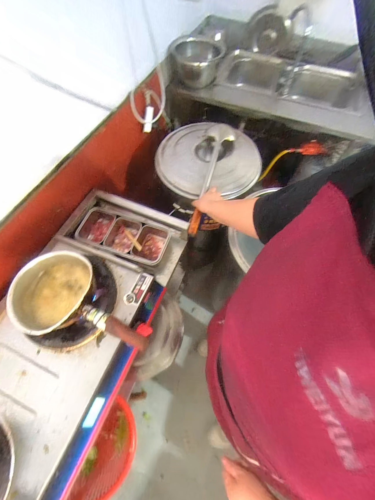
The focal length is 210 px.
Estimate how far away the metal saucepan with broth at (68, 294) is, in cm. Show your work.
Opposite edges: (9, 320), (147, 338)
Actual size ≈ 32.7 cm
Size in pixels = √((147 − 9)² + (338 − 320)²) = 139 px
Depth = focal length × actual size ÷ size in pixels = 210 × 32.7 ÷ 139 = 49.4 cm
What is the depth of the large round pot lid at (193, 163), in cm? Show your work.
Opposite edges: (154, 161), (262, 161)
Actual size ≈ 43.6 cm
Size in pixels = 262 − 154 = 108 px
Depth = focal length × actual size ÷ size in pixels = 210 × 43.6 ÷ 108 = 84.8 cm
